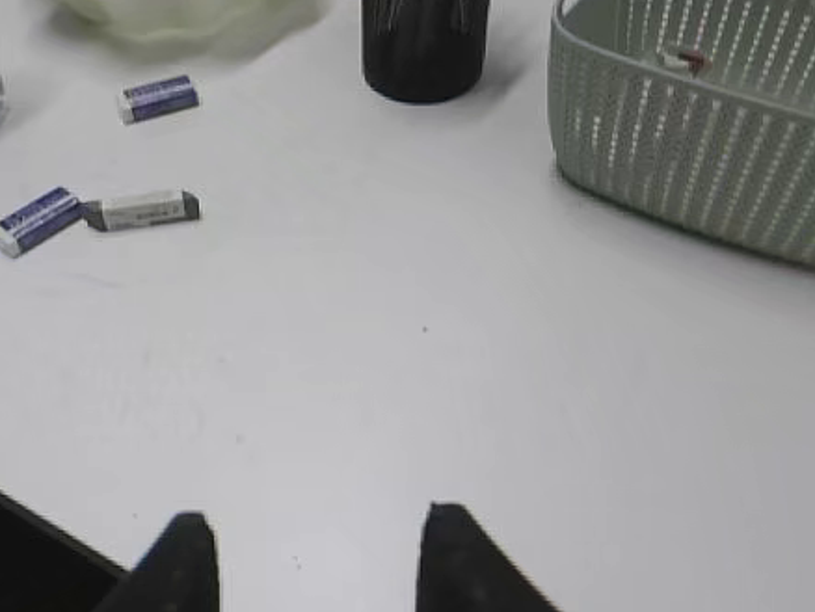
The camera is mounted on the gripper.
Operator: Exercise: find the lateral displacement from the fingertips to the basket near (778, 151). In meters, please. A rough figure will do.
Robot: 0.21 meters to the right
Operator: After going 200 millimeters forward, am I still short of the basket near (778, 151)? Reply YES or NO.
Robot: YES
